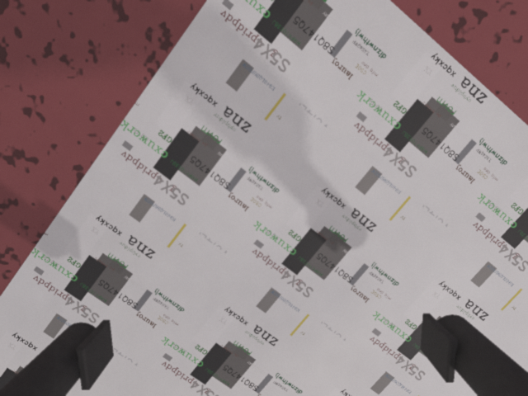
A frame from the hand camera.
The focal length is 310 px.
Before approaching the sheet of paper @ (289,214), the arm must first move 0.4 inches right and 1.3 inches up.
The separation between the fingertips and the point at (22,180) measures 4.5 inches.
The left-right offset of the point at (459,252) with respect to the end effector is 3.2 inches right.
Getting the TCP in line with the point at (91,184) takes 2.8 inches left and 1.8 inches up.
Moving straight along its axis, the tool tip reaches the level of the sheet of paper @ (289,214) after 1.2 inches.
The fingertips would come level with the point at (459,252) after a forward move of 1.3 inches.
